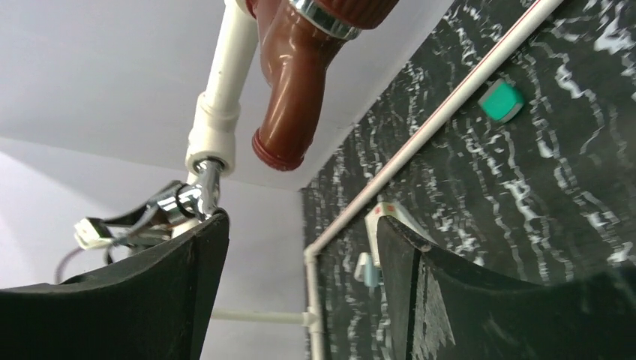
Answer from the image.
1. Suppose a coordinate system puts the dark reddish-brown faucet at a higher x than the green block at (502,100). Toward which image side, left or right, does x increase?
left
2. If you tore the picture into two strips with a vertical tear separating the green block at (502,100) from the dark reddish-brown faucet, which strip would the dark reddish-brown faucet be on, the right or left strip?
left
